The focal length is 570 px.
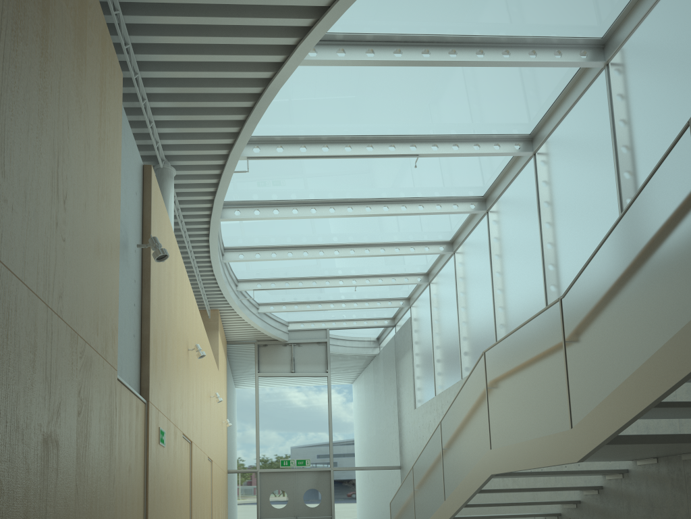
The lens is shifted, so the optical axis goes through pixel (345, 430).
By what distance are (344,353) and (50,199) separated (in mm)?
13676

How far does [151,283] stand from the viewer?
483 centimetres

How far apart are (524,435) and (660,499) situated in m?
1.70

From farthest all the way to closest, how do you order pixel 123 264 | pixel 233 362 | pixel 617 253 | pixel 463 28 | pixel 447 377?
pixel 233 362, pixel 447 377, pixel 463 28, pixel 123 264, pixel 617 253

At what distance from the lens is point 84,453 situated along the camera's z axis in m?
2.94

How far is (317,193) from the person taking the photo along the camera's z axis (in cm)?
896

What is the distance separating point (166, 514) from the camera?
213 inches

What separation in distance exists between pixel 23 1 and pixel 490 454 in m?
4.75

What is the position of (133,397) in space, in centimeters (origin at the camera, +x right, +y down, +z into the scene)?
(-157, -25, 424)

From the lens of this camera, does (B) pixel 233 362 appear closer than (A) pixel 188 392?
No

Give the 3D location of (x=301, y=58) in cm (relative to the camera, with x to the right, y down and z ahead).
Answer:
(-41, -348, 536)

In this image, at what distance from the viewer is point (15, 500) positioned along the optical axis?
212cm

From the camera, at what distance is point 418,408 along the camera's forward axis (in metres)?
14.0

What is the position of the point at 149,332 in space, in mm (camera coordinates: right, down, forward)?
(-1624, -815, 4750)

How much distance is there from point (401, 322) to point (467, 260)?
16.9 feet

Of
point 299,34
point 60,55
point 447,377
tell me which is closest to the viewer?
point 60,55

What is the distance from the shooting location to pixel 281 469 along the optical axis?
1539 cm

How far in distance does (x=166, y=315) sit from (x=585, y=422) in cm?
391

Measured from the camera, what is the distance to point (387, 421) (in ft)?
52.5

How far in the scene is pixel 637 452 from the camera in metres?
4.79

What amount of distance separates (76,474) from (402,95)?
6159 millimetres

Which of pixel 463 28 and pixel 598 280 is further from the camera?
pixel 463 28

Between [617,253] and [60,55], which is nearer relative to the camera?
[60,55]
